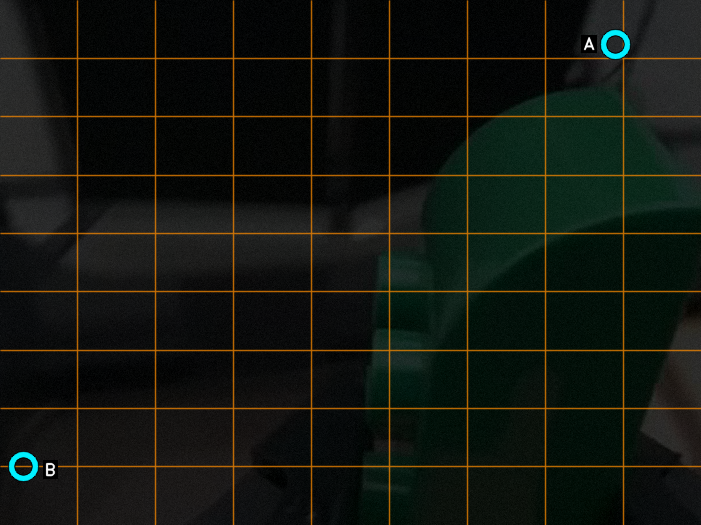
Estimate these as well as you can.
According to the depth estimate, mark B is 0.24 m from the camera.
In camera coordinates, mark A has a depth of 2.06 m.
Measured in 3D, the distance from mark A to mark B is 2.11 m.
